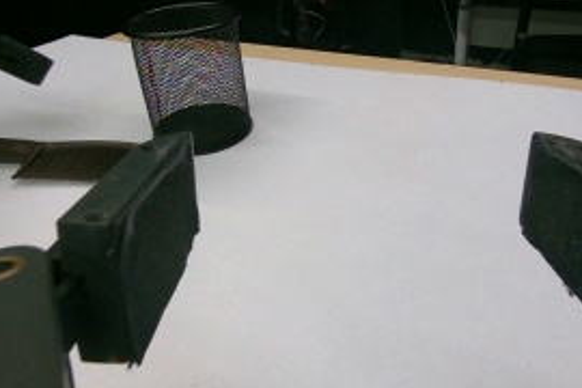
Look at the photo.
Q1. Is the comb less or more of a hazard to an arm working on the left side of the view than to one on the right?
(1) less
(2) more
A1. (2) more

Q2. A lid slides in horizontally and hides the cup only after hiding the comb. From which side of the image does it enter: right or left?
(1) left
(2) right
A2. (1) left

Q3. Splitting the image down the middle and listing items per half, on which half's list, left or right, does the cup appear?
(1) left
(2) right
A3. (1) left

